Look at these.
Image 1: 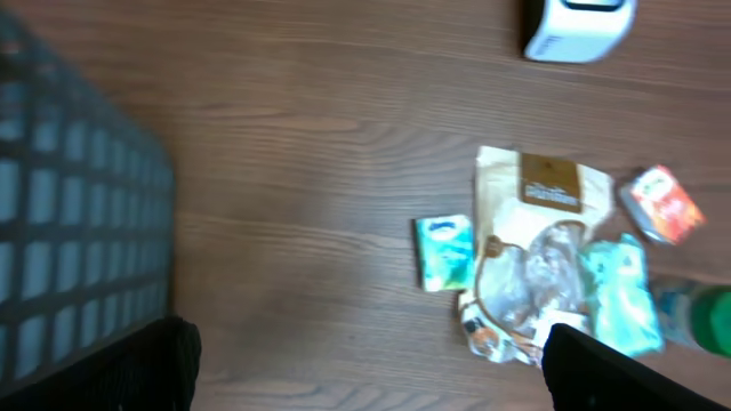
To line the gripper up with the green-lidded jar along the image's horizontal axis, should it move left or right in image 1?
right

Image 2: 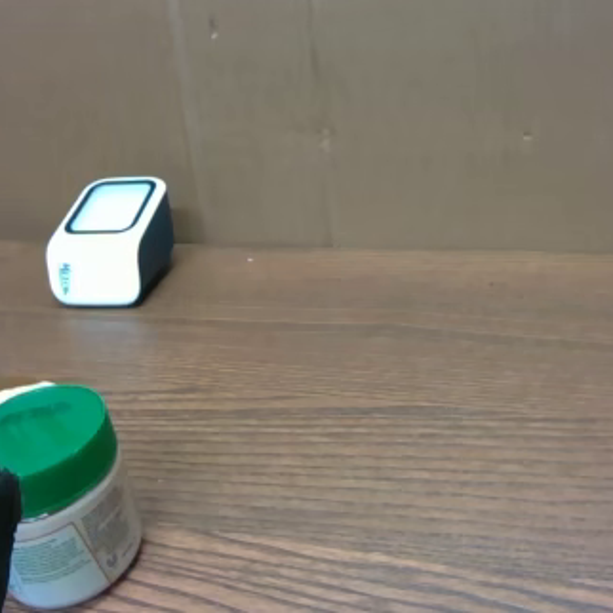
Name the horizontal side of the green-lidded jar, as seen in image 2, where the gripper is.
right

